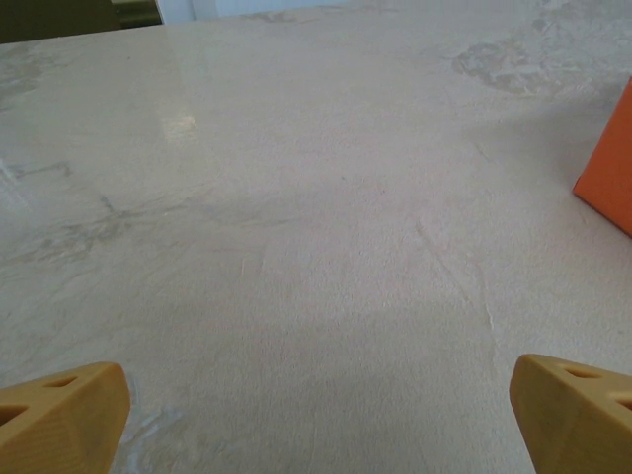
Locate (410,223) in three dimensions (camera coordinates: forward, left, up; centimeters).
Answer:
(20.3, -5.2, 0.6)

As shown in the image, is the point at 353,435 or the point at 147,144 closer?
the point at 353,435

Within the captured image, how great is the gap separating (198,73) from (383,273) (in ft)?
0.759

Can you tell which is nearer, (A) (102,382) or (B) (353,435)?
(A) (102,382)

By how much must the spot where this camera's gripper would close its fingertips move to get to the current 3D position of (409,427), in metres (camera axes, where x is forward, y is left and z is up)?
(0.049, -0.036, -0.038)

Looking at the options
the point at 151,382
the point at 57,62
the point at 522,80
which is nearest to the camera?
the point at 151,382

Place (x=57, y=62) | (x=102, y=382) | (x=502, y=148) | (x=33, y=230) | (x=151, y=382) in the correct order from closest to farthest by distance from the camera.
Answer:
1. (x=102, y=382)
2. (x=151, y=382)
3. (x=33, y=230)
4. (x=502, y=148)
5. (x=57, y=62)

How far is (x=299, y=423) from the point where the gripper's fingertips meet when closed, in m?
0.064

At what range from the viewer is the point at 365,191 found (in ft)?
0.720

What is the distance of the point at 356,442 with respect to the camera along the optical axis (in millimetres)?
140

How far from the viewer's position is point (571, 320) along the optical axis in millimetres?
166

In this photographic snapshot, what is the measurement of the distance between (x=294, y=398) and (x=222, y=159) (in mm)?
152

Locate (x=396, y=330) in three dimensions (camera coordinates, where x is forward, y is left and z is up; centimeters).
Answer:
(16.7, -3.7, -4.1)

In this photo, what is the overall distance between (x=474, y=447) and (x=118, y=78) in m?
0.345

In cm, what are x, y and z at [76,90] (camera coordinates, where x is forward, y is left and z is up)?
(30.3, 18.7, 11.5)

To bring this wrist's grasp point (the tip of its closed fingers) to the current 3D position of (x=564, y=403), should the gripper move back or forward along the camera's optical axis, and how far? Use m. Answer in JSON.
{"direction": "back", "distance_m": 0.019}

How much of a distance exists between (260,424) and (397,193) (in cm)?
13.7

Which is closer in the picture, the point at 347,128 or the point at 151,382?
the point at 151,382

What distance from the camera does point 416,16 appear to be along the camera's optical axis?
0.356 meters

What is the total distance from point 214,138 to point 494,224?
179mm

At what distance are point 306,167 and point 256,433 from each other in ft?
0.483

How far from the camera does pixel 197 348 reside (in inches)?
6.52

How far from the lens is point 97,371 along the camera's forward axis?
0.276 feet

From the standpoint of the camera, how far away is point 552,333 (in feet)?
0.533

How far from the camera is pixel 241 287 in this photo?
0.183m

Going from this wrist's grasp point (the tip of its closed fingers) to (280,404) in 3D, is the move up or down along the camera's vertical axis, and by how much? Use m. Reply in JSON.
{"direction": "down", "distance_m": 0.032}

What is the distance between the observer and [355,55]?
0.315 m
